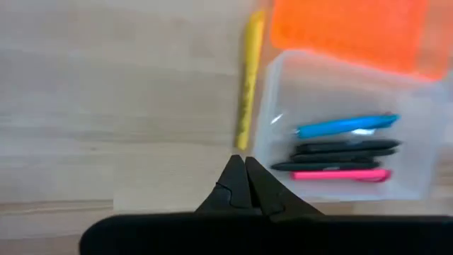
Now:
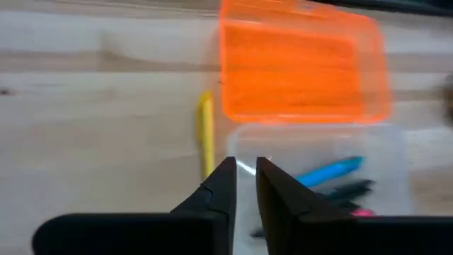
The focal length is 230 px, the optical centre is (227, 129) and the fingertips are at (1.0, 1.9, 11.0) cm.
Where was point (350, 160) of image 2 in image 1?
[383, 116]
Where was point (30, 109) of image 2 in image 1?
out of view
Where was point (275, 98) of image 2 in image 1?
[326, 33]
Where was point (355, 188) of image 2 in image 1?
[379, 146]
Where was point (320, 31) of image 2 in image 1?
out of view
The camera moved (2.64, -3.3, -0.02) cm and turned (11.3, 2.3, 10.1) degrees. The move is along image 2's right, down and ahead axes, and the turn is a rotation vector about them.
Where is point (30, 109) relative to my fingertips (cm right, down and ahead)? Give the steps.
In image 1: out of view, so can't triangulate
Depth by eye ≈ 19.7 cm
Right of the camera ≈ -17.1 cm
Down from the camera ≈ -1.7 cm
Offset = (right, down, depth) - fingertips = (-17.1, -1.7, 19.7) - (1.0, 1.9, 11.0) = (-18.1, -3.6, 8.7) cm
Between the fingers? no
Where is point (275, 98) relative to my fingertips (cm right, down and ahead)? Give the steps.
In image 1: (326, 33)
Lens distortion: small
With the camera's turn undone = (326, 33) rotated by (-11.3, -2.3, -10.1) degrees = (296, 70)
Disparity in y = 70 - 98 = -28 px
Pixels from centre = 70 - 129 = -59 px
Depth = (focal length × move down - pixels from centre × move ahead) / disparity = (230 × (-3.3) - (-59) × (-0.02)) / (-28) = (-759 - 1.18) / (-28) = -760.18 / (-28) = 27.1 cm
Right of the camera = (x - centre x) × depth / focal length = (275 - 227) × 27.1 / 230 = 5.7 cm
Down from the camera = (y - centre y) × depth / focal length = (98 - 129) × 27.1 / 230 = -3.7 cm
Offset = (right, down, depth) - fingertips = (5.7, -3.7, 27.1) - (1.0, 1.9, 11.0) = (4.7, -5.6, 16.1) cm
Between the fingers? no
